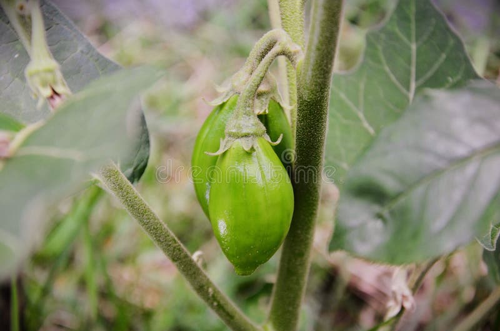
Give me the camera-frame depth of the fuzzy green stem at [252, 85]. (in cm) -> 29.9
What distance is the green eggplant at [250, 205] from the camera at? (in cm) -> 29.5
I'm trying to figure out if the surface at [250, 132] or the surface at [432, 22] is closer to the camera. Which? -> surface at [250, 132]
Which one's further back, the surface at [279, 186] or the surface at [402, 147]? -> surface at [279, 186]
